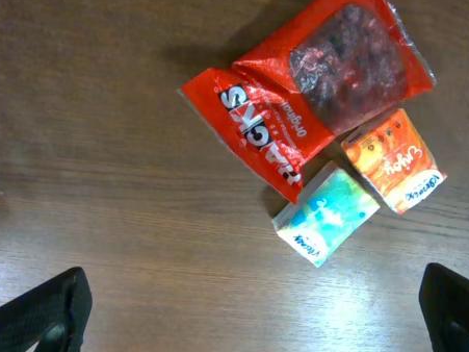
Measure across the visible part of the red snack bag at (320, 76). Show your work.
True size ≈ 15.0 cm
Edges: (232, 149), (395, 15)
Size in pixels = sqrt((395 - 232)^2 + (149 - 15)^2) = 211 px
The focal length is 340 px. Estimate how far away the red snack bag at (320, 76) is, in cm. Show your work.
Distance = focal length * true size / size in pixels = 340 * 15.0 / 211 = 24.2 cm
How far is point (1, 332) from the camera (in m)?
0.06
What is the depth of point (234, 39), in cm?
25.1
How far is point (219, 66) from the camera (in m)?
0.26
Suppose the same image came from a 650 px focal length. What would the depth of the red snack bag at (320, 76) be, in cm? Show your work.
Distance = focal length * true size / size in pixels = 650 * 15.0 / 211 = 46.2 cm
